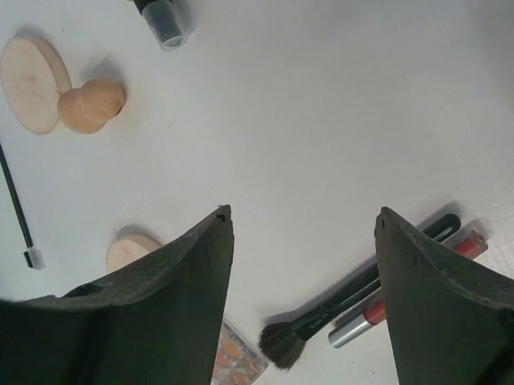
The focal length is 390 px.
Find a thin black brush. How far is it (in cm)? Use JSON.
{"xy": [285, 335], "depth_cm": 29.3}
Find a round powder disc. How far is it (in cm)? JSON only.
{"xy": [35, 78], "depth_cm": 34.8}
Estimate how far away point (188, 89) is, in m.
0.285
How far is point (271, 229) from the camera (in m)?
0.287
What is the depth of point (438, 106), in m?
0.210
